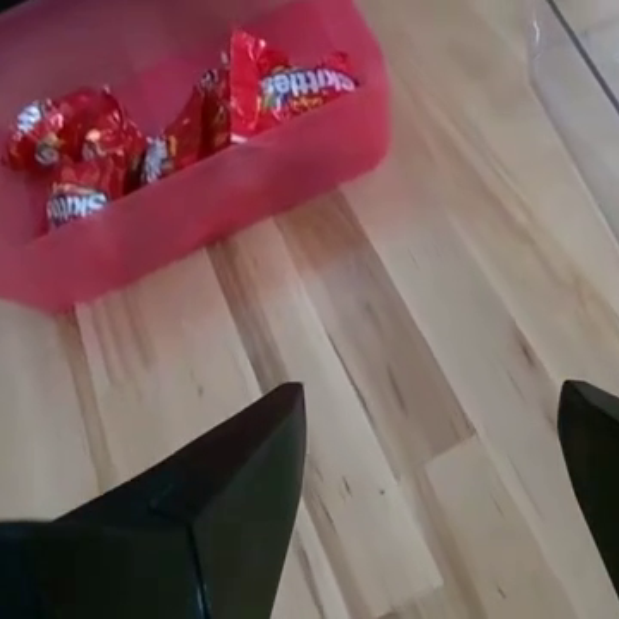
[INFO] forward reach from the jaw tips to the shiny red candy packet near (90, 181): 24 centimetres
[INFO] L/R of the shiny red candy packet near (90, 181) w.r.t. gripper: left
